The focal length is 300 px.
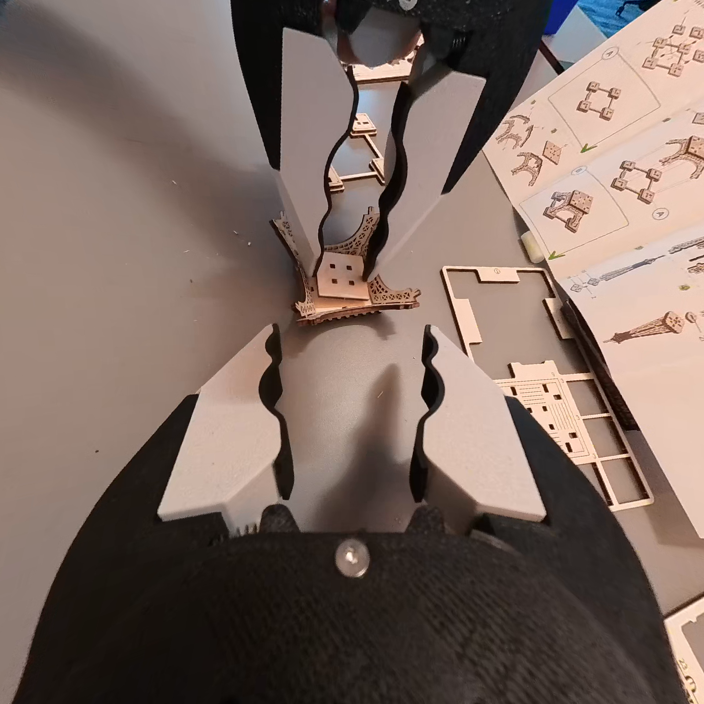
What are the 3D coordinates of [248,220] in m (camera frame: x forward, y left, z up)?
(0.199, 0.070, 0.089)

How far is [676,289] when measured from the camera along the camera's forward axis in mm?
175

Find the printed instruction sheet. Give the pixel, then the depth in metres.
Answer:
[628,190], 0.209 metres

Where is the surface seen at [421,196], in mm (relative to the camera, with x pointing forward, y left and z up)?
(133, -31, 70)

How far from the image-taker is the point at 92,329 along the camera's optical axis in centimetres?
15.2

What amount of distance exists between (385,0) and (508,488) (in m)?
0.13

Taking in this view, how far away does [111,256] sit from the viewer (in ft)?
0.56

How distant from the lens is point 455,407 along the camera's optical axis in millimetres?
85

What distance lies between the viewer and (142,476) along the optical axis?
66mm

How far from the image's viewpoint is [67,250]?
16.7cm

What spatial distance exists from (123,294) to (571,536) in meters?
0.21

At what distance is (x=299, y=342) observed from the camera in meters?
0.17

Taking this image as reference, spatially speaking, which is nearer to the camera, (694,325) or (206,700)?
(206,700)

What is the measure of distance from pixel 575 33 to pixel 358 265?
2.077 feet

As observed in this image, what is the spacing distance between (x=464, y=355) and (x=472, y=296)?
0.12 meters

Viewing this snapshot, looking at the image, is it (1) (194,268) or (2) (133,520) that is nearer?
(2) (133,520)

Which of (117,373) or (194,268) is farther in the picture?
(194,268)

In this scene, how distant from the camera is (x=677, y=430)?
0.16 meters
